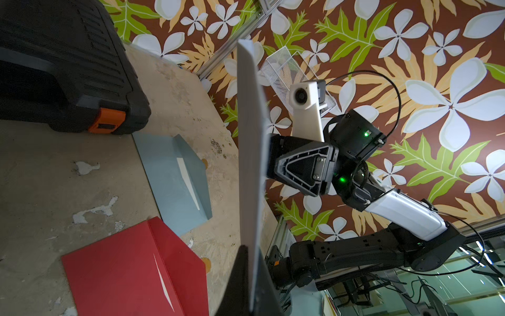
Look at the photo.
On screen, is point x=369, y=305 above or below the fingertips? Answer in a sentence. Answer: Point x=369, y=305 appears below the fingertips in the camera image.
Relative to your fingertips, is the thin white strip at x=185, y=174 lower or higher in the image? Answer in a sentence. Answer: The thin white strip at x=185, y=174 is higher in the image.
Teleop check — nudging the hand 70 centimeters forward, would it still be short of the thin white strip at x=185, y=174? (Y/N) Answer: N
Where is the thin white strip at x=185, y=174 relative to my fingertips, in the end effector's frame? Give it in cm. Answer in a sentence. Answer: It's 16.1 centimeters to the left, 14.8 centimeters down and 30.4 centimeters forward in the gripper's frame.
